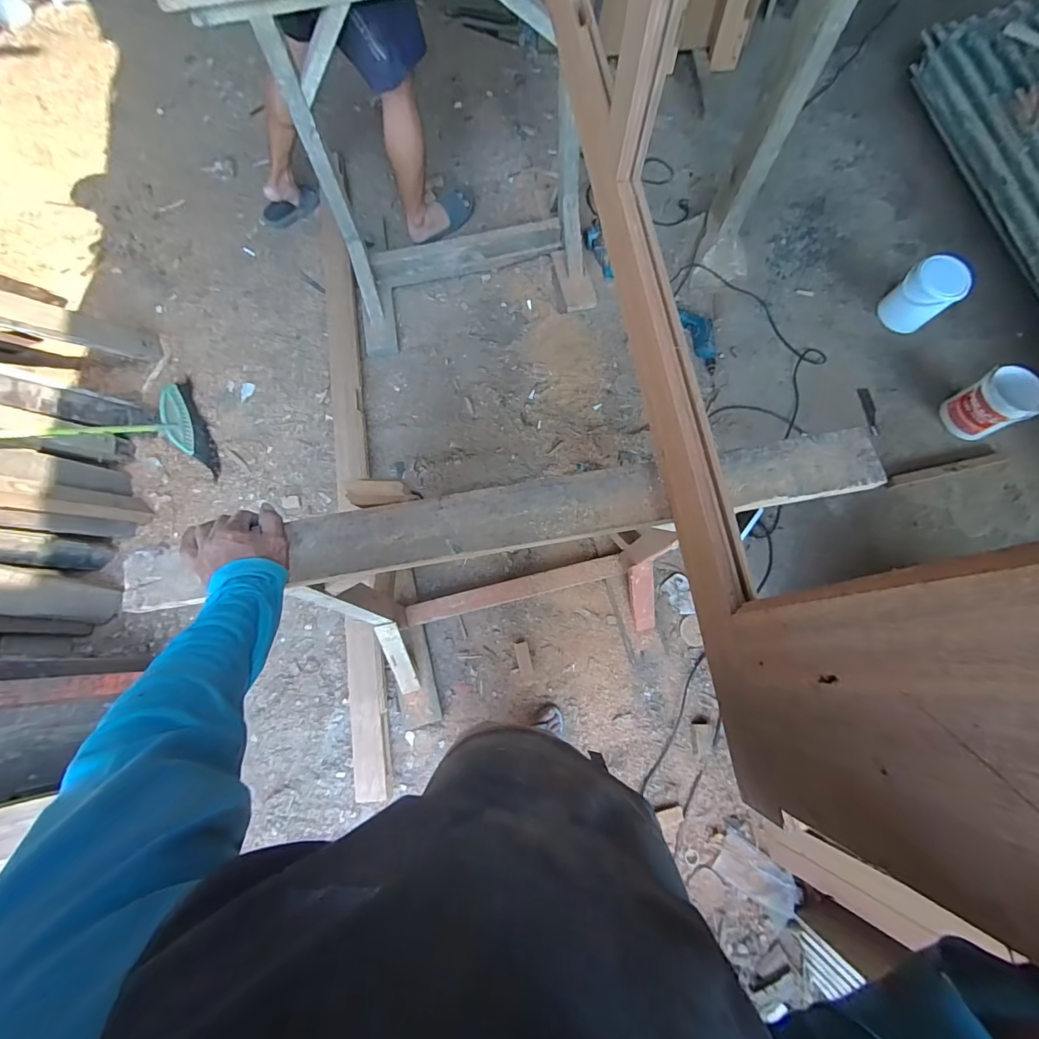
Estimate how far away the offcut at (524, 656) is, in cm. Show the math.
Edges: (519, 640), (527, 677)
Real span ~ 11.4 cm
Span in pixels = sqrt((527 - 519)**2 + (677 - 640)**2) = 38 px
Focal length ~ 470 px
Distance = focal length * real span / span in pixels = 470 * 11.4 / 38 = 141.0 cm
